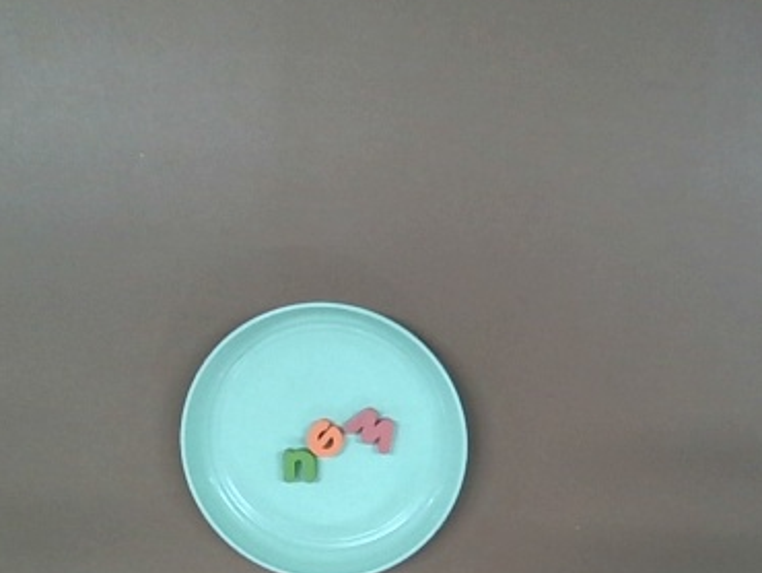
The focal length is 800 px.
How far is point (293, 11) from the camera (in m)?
0.52
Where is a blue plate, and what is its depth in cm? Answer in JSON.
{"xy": [299, 365], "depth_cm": 55.8}
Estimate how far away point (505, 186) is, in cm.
53.6
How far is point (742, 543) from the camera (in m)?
0.58
